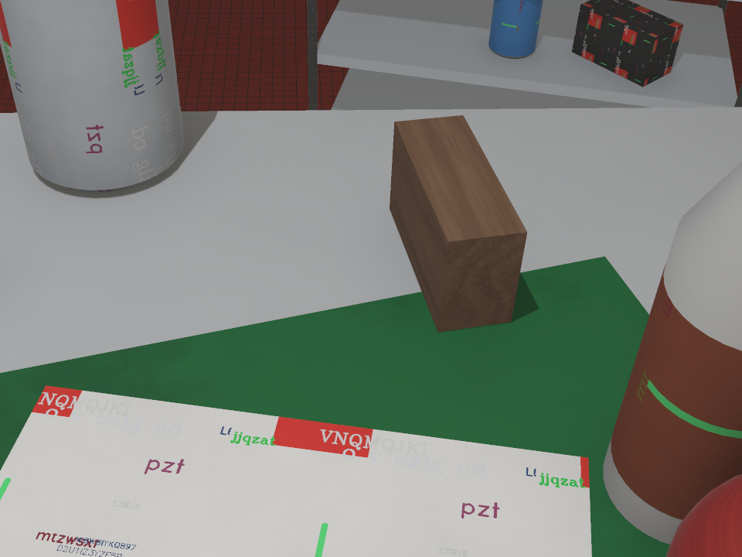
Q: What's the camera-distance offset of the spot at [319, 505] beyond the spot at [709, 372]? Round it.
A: 0.06 m
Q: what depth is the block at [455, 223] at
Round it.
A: 0.38 m
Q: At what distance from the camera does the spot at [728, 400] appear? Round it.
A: 0.28 m
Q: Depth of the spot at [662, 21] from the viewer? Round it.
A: 1.27 m
